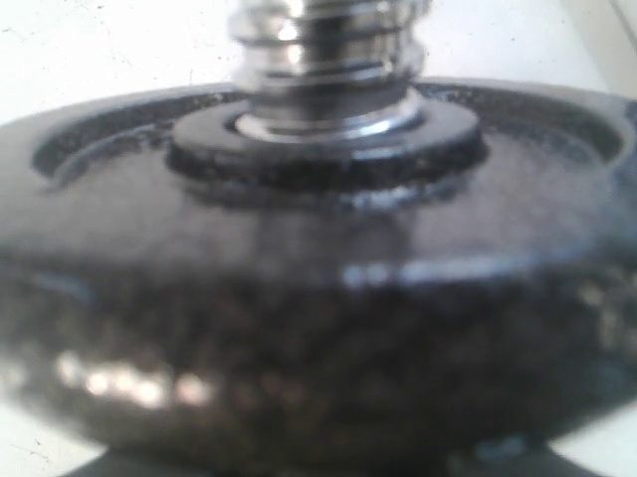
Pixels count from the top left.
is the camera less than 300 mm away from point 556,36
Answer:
yep
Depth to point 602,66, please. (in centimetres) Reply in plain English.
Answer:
The camera sees point 602,66 at a depth of 17.9 cm.
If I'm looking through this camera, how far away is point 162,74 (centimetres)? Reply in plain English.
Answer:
Point 162,74 sits 16.2 cm from the camera.
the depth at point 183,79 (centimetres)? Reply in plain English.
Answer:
From the viewpoint of this photo, point 183,79 is 16.3 cm away.
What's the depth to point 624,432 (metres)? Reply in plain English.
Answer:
The z-distance from the camera to point 624,432 is 0.197 m.
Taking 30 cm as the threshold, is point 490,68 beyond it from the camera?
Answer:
nope
